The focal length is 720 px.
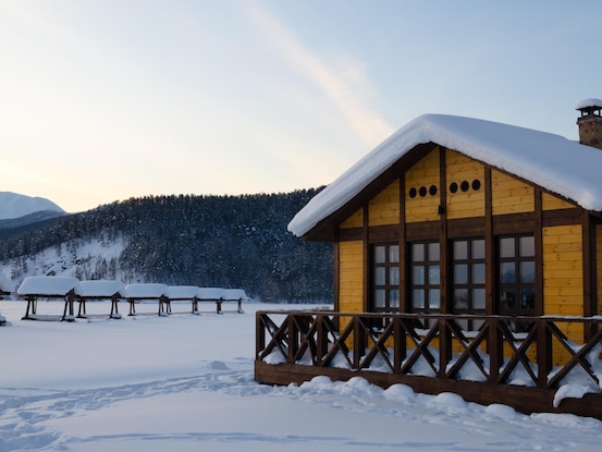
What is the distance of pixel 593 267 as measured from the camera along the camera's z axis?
10689mm

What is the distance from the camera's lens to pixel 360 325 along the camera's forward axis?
12.8 metres

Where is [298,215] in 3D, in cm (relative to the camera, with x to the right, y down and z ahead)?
(-4, -22, 1441)

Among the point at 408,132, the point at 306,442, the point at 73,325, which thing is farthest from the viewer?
the point at 73,325

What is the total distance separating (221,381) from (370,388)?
3.45 metres

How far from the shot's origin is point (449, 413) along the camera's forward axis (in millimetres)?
10305

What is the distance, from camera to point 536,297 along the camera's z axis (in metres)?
11.3

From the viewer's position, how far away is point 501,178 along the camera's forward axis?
39.6 ft

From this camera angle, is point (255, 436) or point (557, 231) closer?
point (255, 436)

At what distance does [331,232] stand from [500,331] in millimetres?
5000

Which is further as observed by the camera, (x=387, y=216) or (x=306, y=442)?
(x=387, y=216)

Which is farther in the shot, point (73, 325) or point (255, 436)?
point (73, 325)

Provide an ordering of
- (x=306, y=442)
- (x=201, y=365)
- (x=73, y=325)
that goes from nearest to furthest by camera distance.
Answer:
(x=306, y=442) < (x=201, y=365) < (x=73, y=325)

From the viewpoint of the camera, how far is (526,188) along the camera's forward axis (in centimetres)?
1165

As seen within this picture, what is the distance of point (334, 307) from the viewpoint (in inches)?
586

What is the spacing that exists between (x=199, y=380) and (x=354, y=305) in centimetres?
344

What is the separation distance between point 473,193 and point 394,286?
245 cm

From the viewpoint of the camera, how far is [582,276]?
1072 cm

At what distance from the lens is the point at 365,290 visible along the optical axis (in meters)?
14.1

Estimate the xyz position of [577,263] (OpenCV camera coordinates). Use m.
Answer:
(4.16, 0.56, 10.83)

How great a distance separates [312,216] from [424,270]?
241cm

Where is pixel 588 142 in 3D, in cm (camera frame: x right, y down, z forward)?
(583, -170, 1459)

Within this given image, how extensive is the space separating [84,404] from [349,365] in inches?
180
